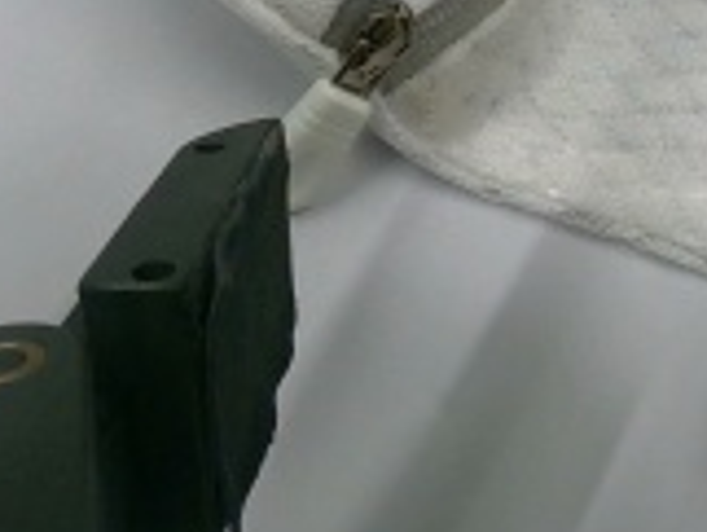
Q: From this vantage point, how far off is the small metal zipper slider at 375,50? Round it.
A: 0.12 m
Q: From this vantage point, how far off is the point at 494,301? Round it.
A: 0.13 m
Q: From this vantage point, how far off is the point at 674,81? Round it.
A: 0.13 m
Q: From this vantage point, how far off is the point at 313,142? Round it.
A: 0.12 m
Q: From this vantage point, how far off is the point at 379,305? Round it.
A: 0.13 m
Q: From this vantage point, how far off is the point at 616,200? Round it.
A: 0.13 m
